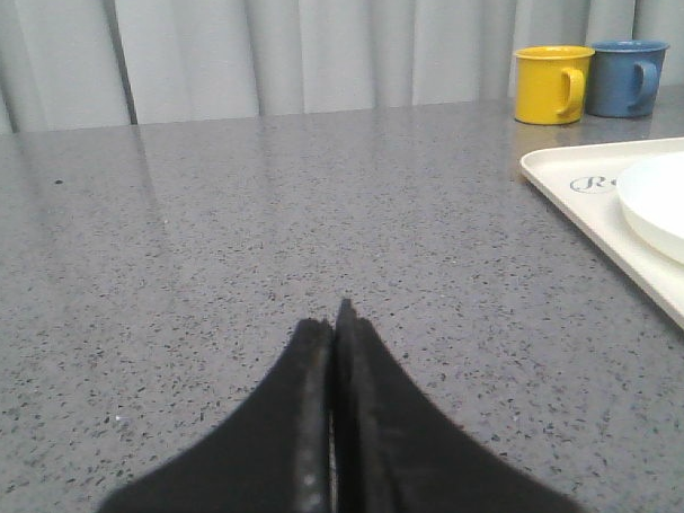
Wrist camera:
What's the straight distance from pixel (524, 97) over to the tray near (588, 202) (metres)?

0.234

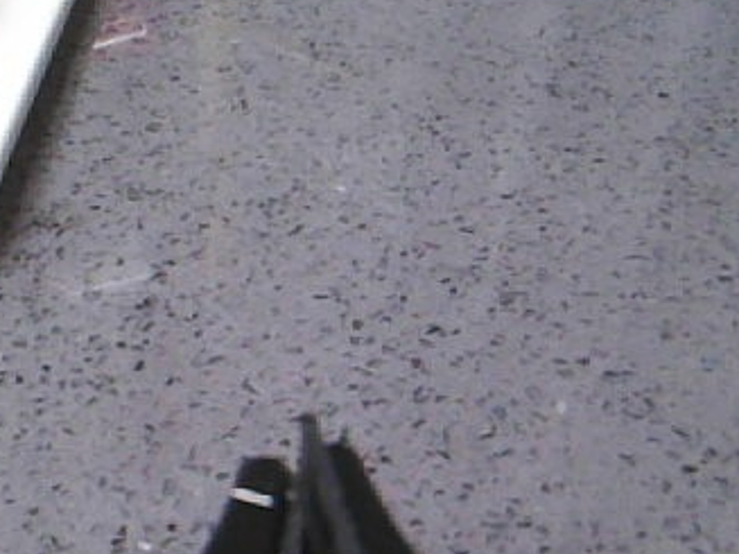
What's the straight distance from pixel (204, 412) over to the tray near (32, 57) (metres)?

0.116

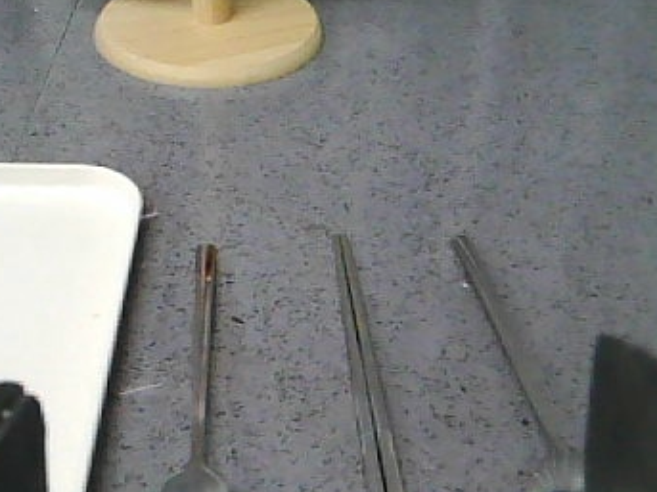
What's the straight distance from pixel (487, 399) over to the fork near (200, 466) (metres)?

0.117

